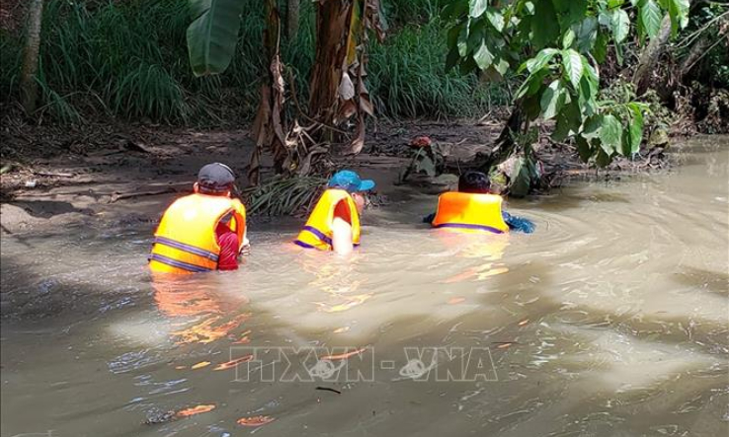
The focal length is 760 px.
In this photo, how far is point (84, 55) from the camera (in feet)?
34.7

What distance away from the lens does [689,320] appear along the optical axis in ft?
14.6

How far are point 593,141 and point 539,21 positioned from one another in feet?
7.29

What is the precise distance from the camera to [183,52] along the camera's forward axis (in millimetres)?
11414

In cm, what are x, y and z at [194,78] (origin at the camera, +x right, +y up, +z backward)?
(-256, 211, -1138)

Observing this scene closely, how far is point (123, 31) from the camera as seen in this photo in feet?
36.3

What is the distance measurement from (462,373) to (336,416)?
78 cm

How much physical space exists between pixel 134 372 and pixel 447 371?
4.79 ft

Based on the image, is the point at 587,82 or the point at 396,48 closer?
the point at 587,82

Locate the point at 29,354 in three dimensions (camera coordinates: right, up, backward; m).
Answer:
(-1.37, -0.56, -3.09)

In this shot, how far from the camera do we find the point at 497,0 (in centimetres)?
653

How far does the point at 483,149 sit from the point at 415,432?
767 cm

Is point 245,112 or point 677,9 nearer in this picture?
point 677,9

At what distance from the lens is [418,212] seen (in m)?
7.30

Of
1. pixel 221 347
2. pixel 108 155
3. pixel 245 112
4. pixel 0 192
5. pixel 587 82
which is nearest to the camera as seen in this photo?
pixel 0 192

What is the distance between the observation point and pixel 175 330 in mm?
3979

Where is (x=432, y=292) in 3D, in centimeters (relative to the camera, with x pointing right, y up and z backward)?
(44, -48, -493)

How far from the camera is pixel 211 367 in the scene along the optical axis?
11.7ft

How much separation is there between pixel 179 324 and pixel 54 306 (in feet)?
2.16

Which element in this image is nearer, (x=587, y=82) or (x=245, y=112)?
(x=587, y=82)

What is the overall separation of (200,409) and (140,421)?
0.85ft

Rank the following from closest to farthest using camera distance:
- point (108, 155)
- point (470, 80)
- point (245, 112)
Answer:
point (108, 155), point (245, 112), point (470, 80)

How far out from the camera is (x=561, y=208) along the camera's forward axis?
7570mm
